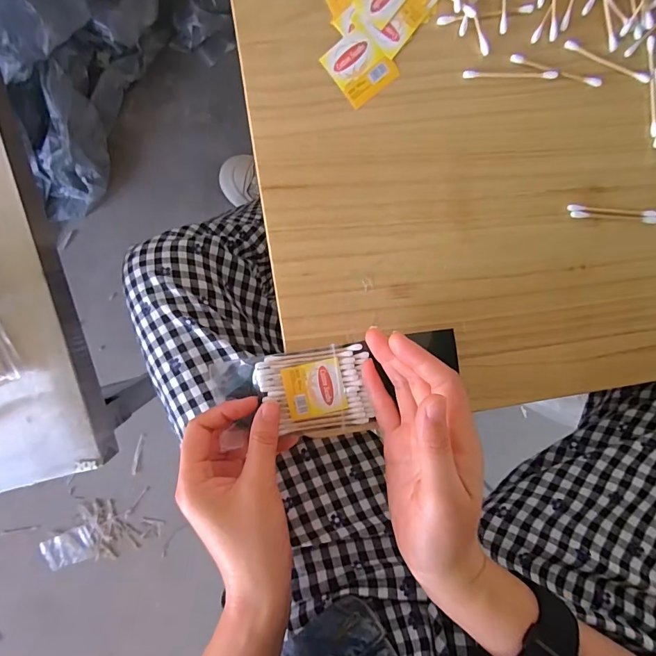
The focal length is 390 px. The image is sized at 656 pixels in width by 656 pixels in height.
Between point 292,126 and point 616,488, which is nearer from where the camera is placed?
point 292,126

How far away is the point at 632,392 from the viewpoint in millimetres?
404

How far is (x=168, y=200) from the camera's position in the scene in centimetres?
77.0

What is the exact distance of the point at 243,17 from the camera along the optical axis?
0.872 feet

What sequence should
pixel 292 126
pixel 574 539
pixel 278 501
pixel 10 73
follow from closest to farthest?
pixel 278 501 → pixel 292 126 → pixel 574 539 → pixel 10 73

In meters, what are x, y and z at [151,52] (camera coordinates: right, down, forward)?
(-0.333, -0.519, 0.733)

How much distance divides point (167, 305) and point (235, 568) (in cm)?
20.4

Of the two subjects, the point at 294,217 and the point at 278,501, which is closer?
the point at 278,501

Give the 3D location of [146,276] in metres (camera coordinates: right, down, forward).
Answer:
(-0.156, -0.045, 0.336)

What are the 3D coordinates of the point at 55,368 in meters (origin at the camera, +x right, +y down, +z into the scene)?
(-0.232, 0.035, 0.331)

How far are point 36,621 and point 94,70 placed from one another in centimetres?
112.6

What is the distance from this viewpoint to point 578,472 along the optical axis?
33.9 centimetres

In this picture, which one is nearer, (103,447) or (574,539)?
(574,539)

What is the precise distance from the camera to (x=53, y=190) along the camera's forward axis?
29.02 inches

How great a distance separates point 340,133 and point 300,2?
9.1cm

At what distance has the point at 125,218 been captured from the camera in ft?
2.48

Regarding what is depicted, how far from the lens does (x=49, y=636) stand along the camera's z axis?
852 millimetres

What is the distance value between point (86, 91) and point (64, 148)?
11.9 centimetres

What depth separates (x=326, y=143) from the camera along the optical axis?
280 mm

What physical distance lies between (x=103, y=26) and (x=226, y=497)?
2.550 ft

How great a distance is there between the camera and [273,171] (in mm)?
276

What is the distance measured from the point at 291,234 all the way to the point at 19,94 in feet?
2.28

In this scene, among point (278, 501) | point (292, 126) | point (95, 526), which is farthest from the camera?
point (95, 526)
